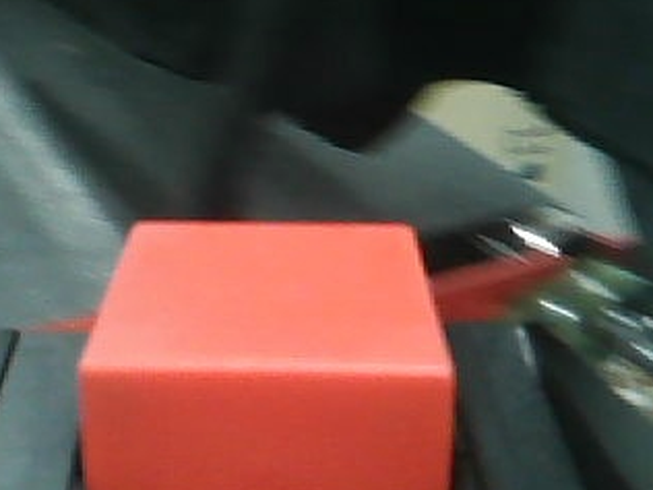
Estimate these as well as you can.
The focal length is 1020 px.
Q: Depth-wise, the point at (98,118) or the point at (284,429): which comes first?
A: the point at (284,429)
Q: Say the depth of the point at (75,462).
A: 8.7 centimetres
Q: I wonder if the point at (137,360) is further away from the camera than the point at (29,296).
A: no
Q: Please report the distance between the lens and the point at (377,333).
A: 9.2 centimetres
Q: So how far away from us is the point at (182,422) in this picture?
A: 8.7 centimetres
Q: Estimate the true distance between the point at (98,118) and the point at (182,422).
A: 71.0 centimetres
